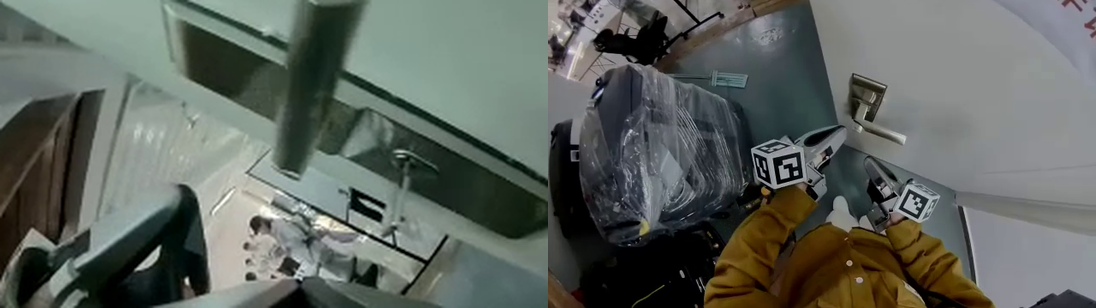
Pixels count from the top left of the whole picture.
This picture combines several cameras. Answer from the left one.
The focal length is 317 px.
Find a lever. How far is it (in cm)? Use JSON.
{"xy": [316, 70], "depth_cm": 10.8}
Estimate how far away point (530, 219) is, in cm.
20.0
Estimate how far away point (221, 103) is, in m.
0.259
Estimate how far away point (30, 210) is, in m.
1.139
